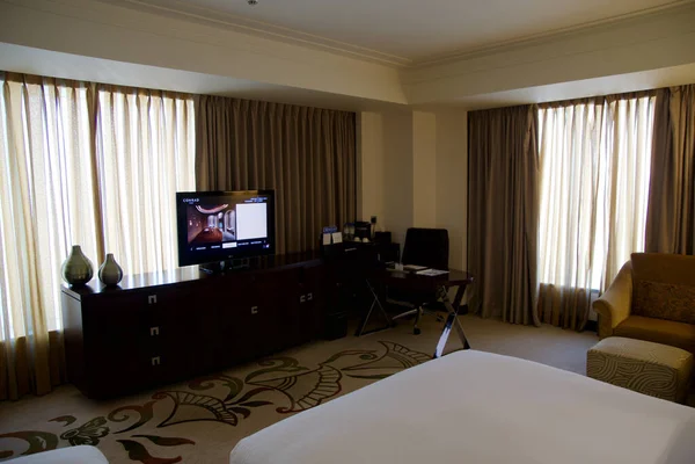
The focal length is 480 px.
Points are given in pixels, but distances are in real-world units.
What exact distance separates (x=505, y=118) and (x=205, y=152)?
3.22 meters

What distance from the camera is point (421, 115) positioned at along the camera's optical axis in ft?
18.2

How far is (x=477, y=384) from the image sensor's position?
221 cm

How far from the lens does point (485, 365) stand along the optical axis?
7.96ft

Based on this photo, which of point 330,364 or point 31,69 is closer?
point 31,69

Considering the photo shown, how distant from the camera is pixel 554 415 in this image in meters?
1.92

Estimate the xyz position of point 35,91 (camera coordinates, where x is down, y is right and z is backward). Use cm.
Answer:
(-106, -234, -358)

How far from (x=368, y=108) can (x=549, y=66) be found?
1.95 meters

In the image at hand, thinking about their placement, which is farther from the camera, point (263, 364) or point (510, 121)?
point (510, 121)

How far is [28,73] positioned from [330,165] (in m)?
2.95

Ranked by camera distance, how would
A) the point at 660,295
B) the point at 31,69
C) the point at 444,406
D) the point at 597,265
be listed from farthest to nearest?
the point at 597,265, the point at 660,295, the point at 31,69, the point at 444,406

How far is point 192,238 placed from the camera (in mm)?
3918

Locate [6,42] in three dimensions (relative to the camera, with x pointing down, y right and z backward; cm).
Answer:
(-109, -196, -274)

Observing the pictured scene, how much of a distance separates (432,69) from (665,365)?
3329mm

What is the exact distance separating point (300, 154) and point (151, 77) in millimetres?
1919

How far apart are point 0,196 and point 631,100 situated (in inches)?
213

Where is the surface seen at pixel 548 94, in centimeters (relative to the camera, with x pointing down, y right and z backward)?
(-131, 192, -454)

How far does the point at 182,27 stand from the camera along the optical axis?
3.43m

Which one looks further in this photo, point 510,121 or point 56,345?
point 510,121

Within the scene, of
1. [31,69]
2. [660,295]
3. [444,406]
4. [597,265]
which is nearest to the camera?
[444,406]

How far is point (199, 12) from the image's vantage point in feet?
10.9

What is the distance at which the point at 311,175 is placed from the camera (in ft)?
17.5

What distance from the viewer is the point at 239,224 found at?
4.23 m
